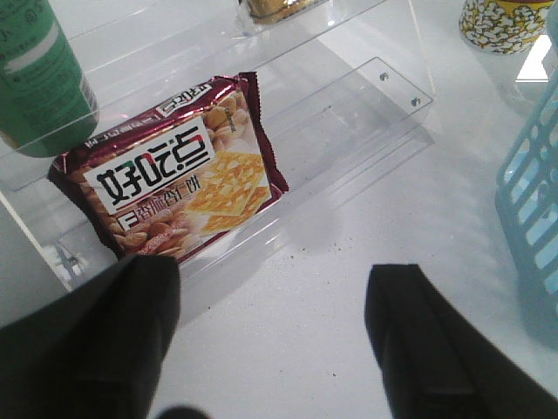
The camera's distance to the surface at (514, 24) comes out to 45.7 cm.
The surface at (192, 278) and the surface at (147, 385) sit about 27.0 cm from each other.
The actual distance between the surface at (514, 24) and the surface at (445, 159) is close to 17.6 cm.
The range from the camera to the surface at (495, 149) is 42.1 cm.
